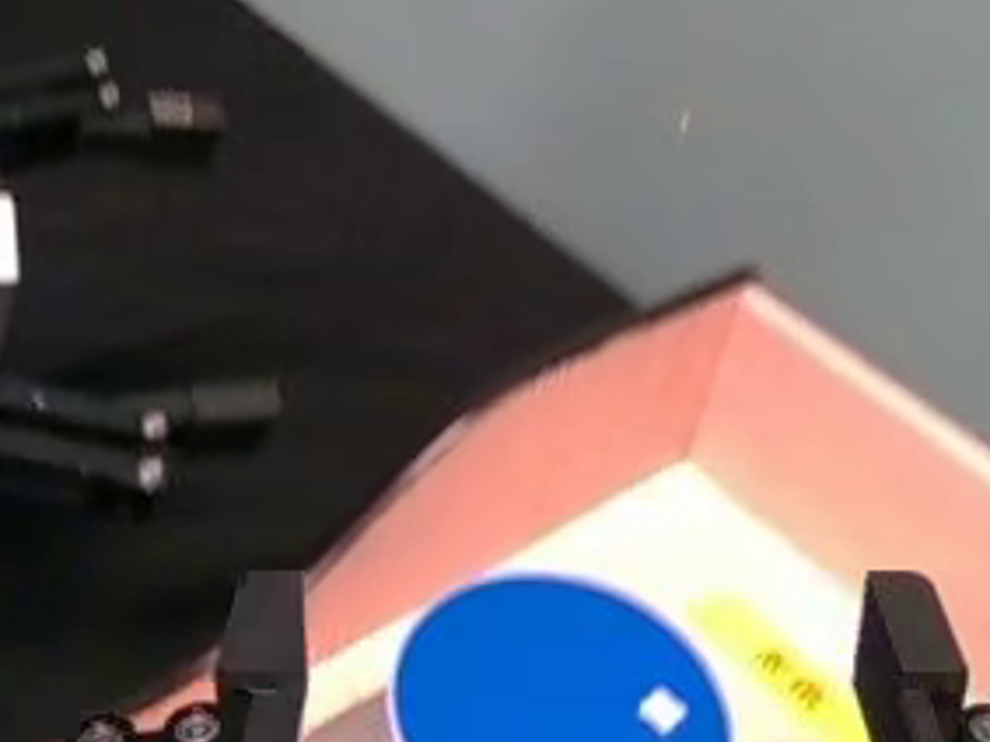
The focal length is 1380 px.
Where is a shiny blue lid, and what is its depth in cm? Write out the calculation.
Pixel: (557, 719)
Edge pixels: (397, 721), (729, 721)
Size in pixels = 729 - 397 = 332 px
Physical size ~ 4.9 cm
Distance = focal length * physical size / size in pixels = 1380 * 4.9 / 332 = 20.4 cm
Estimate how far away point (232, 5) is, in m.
0.701
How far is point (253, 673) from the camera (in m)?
0.145
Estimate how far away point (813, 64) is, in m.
0.471
